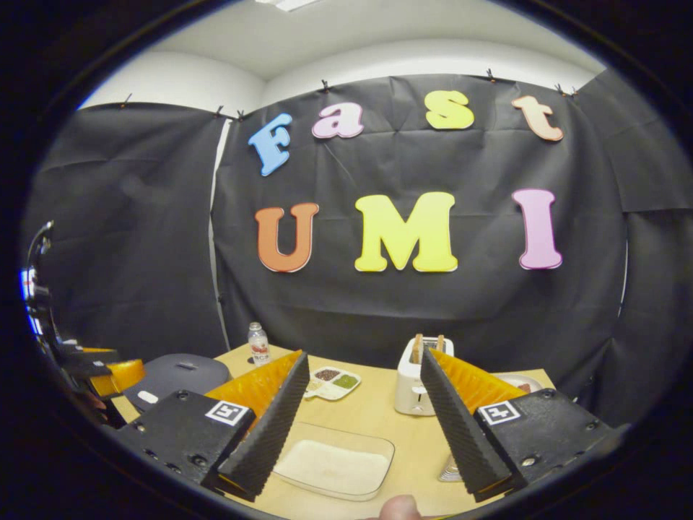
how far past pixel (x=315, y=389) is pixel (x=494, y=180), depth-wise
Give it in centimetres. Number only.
10.1
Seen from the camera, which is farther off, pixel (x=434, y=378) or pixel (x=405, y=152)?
pixel (x=405, y=152)
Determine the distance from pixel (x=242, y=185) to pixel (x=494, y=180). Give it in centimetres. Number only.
111.7
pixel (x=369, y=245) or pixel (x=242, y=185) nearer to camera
pixel (x=369, y=245)
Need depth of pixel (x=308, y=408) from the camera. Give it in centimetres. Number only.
48.7
